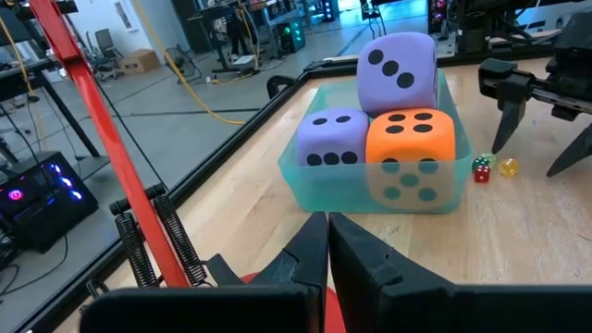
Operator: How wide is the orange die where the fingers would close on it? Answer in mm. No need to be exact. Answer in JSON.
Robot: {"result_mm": 78}
